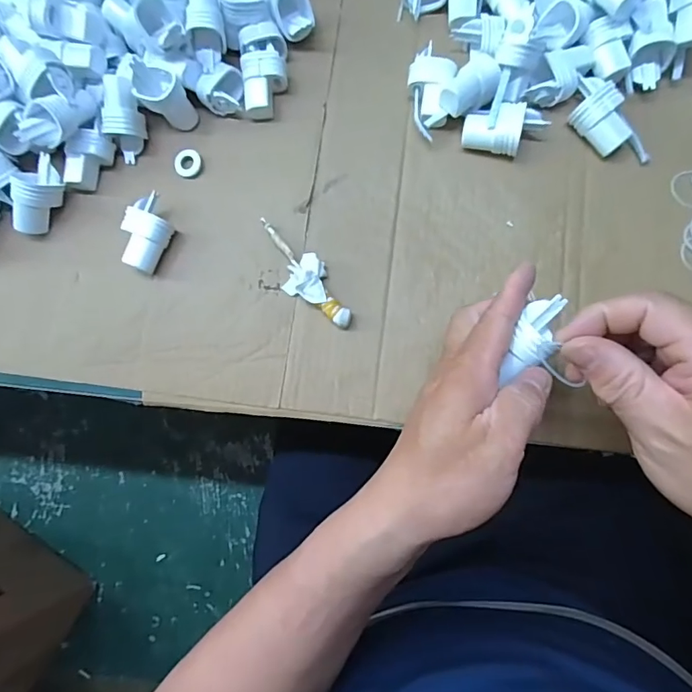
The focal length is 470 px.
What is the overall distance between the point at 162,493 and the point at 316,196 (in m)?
0.910

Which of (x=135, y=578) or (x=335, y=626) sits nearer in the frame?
(x=335, y=626)

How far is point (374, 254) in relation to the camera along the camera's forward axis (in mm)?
378

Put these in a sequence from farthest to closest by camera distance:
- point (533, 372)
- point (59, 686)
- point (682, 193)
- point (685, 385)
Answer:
point (59, 686) > point (682, 193) > point (533, 372) > point (685, 385)

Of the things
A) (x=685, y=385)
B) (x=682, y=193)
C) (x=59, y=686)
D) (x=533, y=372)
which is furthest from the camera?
(x=59, y=686)

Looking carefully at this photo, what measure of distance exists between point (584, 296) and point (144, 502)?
1.031 m

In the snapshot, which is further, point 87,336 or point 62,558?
point 62,558

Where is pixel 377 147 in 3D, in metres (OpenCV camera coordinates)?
(0.026, -0.164, 0.392)

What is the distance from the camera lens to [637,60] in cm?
36.3

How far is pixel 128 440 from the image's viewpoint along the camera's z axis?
109.5 cm

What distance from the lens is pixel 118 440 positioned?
1098mm

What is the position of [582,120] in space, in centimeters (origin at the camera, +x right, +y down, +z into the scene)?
(17.9, -17.1, 36.1)

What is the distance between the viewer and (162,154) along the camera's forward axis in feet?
1.330

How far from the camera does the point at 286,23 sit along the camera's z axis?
0.391 metres

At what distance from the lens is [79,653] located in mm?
1038

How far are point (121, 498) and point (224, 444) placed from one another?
262mm

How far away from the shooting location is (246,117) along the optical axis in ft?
1.306

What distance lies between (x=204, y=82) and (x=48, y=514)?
1.086 meters

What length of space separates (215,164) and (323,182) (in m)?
0.091

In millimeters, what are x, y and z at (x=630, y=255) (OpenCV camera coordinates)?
(214, -68, 357)

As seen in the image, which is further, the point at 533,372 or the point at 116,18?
the point at 116,18

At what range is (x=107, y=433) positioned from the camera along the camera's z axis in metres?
1.106

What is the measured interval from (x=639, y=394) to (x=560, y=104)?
0.263 m
